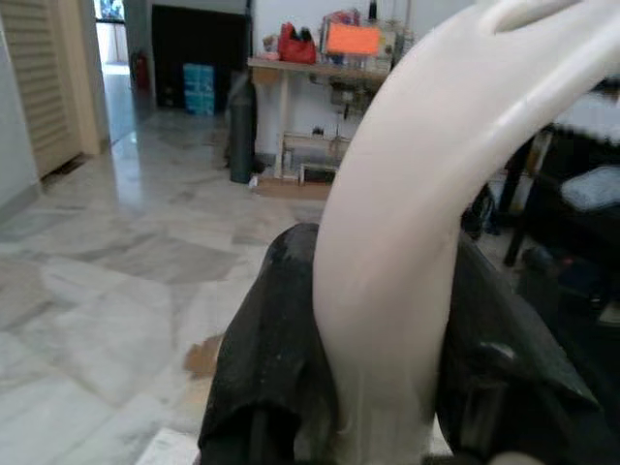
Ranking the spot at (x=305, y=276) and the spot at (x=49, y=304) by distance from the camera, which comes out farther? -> the spot at (x=49, y=304)
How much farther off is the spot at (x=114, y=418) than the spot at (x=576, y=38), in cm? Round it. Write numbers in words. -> eighty-five centimetres
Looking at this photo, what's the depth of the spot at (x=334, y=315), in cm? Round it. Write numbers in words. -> six centimetres
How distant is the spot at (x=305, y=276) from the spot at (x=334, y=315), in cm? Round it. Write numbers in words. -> one centimetre
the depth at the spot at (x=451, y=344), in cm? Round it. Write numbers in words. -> six centimetres
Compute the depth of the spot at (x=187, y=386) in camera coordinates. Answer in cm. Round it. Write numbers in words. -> one hundred one centimetres
